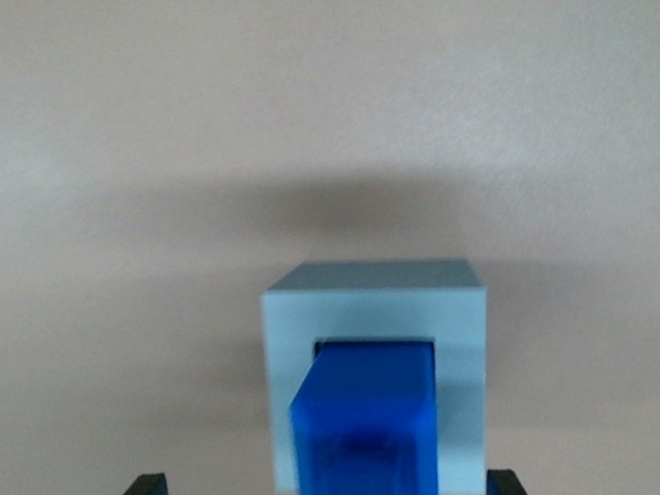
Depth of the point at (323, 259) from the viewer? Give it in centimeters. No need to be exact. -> Around 30 centimeters.
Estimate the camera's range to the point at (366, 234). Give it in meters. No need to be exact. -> The point at (366, 234) sits about 0.30 meters away.
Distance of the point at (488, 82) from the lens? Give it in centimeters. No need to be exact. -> Around 28 centimeters.
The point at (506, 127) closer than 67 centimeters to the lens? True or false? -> true
